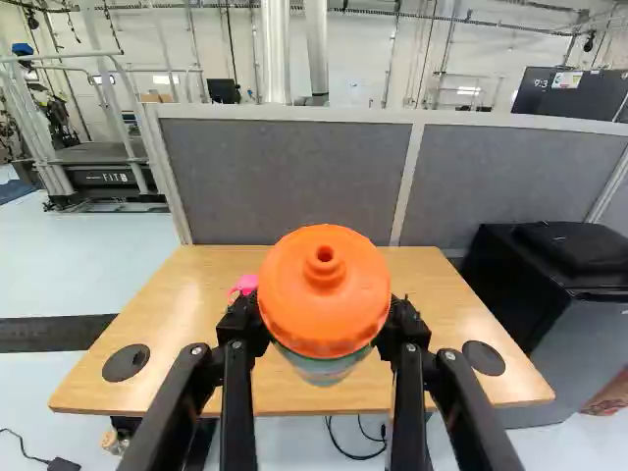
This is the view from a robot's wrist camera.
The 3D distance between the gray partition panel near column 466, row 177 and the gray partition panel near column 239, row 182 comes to 850 millimeters.
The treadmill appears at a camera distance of 2614 millimeters.
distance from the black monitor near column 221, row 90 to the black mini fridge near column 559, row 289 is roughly 6367 millimeters
